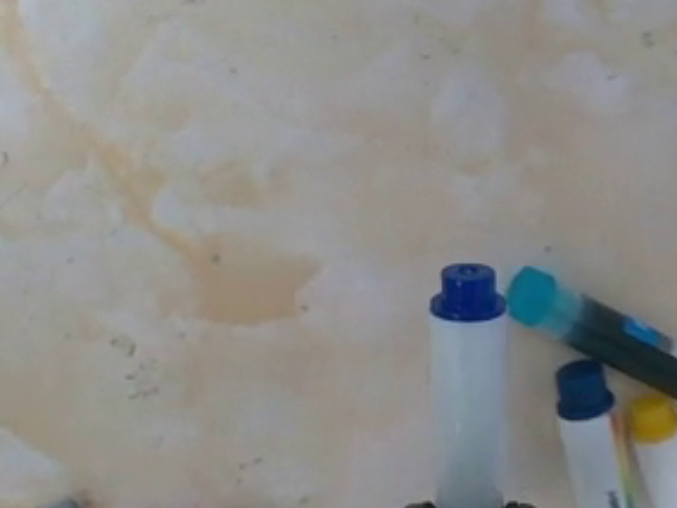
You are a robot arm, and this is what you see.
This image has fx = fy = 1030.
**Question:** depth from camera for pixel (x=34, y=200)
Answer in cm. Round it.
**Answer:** 17 cm

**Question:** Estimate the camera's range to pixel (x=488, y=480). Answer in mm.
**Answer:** 130 mm

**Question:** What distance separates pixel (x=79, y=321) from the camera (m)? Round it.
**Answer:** 0.17 m

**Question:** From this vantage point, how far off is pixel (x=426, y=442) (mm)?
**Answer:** 181 mm

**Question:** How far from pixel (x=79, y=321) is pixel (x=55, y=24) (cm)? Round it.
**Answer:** 4 cm

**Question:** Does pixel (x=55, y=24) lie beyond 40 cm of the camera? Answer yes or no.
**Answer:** No

